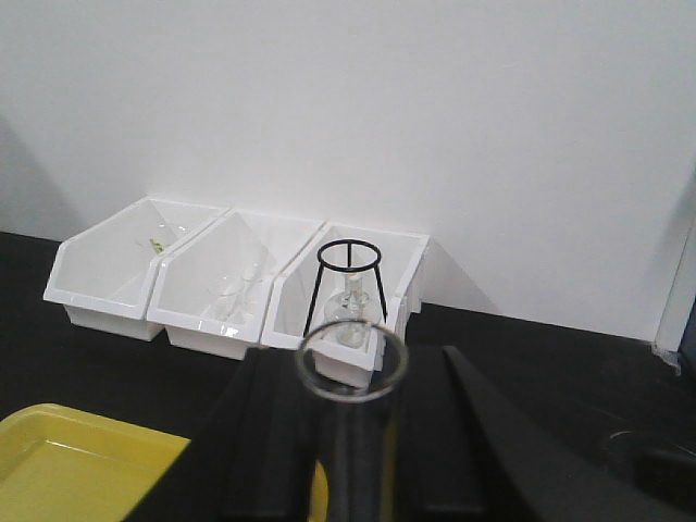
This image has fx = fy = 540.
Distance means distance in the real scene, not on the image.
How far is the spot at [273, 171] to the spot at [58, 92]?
Roughly 37.3 centimetres.
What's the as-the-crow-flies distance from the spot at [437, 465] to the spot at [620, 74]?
Roughly 63.8 centimetres.
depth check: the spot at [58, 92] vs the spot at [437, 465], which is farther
The spot at [58, 92].
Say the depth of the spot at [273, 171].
Roughly 79.2 centimetres.
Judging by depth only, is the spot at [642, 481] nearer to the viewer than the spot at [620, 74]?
Yep.
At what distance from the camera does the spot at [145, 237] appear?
Roughly 86.6 centimetres.
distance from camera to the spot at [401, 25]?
Roughly 65.2 centimetres.
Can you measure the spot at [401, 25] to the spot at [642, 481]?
Roughly 55.5 centimetres.
